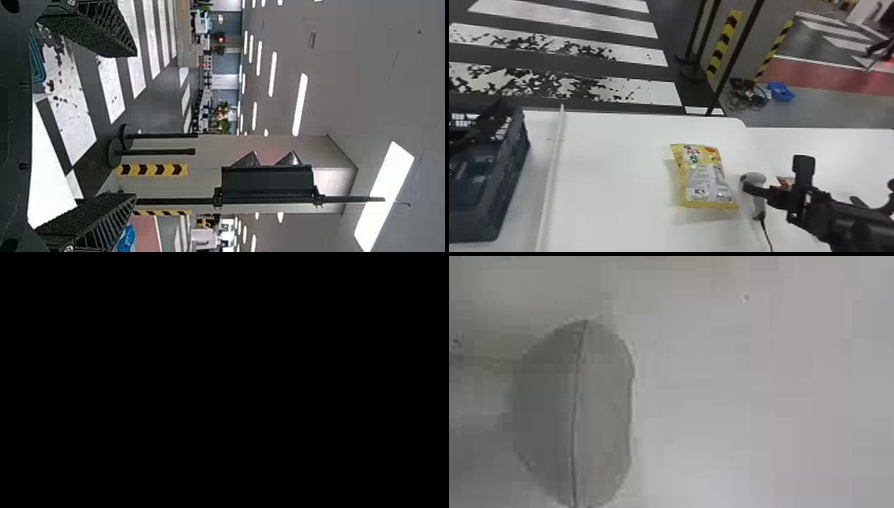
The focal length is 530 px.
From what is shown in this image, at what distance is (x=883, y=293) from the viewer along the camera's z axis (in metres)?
0.388

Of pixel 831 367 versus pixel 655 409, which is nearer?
pixel 655 409

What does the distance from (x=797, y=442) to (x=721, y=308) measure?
0.095 meters

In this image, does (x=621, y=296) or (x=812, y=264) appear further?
(x=812, y=264)

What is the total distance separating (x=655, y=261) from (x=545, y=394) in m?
0.132

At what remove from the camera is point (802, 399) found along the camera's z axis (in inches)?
12.86

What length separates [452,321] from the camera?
0.721ft

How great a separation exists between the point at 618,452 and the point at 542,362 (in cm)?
4.0

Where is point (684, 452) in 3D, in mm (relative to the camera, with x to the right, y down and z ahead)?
(7, 37, 274)

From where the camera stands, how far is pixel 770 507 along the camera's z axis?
0.302 m

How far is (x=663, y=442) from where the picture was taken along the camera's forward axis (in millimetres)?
267

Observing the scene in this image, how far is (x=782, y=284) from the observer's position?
329mm

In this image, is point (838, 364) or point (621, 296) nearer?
point (621, 296)

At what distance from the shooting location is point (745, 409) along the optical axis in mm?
300

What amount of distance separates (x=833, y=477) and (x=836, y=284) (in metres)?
0.131

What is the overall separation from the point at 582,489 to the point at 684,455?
0.106m

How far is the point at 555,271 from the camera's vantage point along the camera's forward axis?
0.809 ft

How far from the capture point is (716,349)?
29.4 centimetres

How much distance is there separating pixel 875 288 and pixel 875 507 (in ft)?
0.519

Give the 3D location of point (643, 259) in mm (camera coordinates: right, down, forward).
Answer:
(-14, -62, 274)

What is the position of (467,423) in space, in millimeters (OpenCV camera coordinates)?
(-63, 13, 171)
